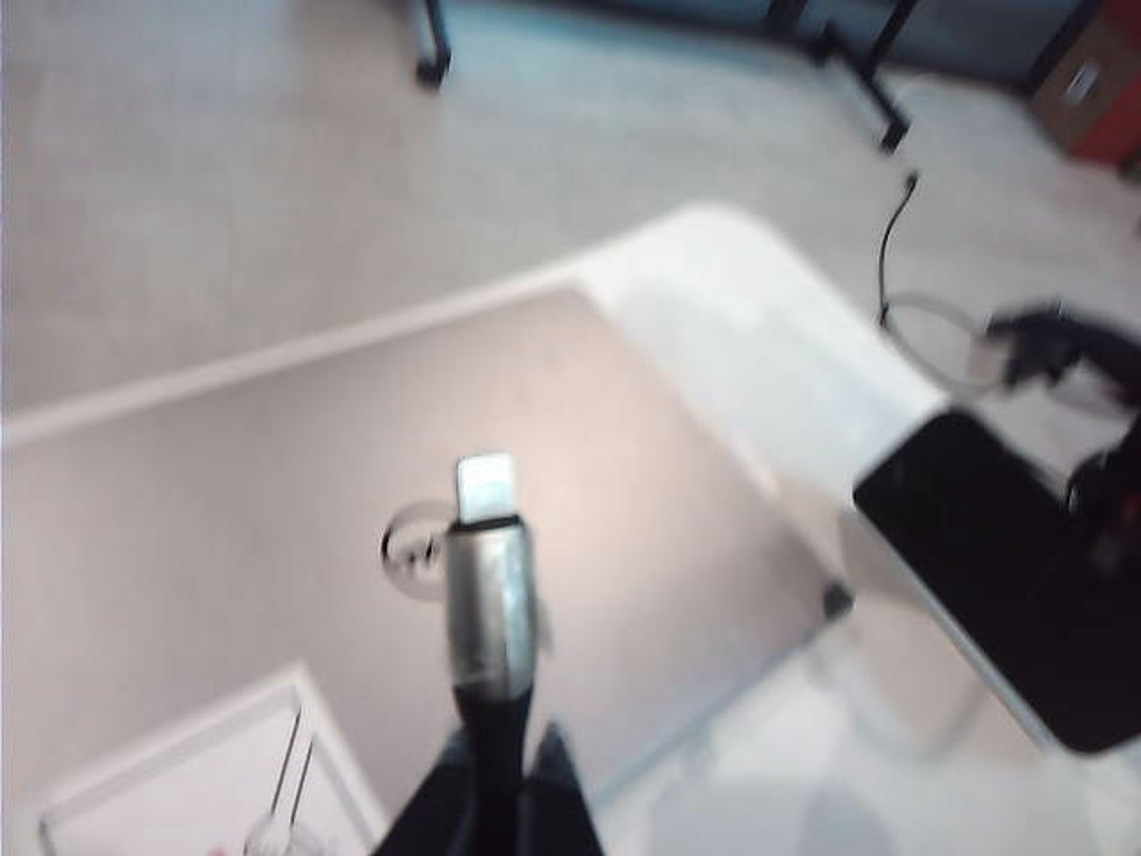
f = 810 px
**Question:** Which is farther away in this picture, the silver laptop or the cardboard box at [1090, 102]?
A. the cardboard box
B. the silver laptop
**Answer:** A.

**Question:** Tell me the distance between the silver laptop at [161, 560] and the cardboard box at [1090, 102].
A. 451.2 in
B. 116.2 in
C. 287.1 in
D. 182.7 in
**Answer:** B.

